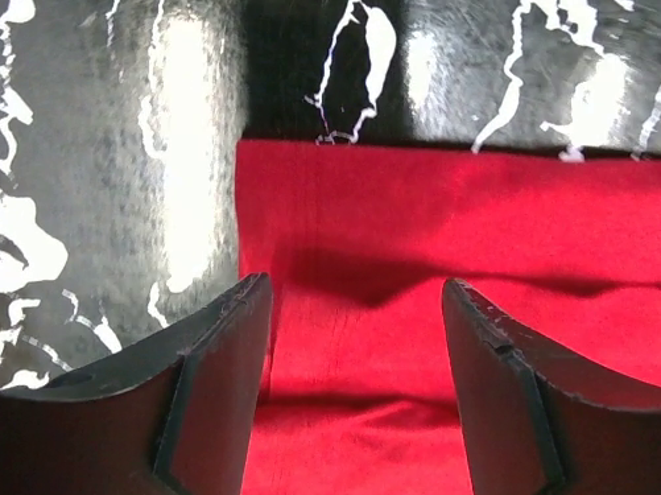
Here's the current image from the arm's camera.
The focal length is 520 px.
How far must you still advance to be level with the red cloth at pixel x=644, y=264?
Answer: around 2.8 cm
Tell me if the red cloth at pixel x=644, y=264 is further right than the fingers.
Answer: yes
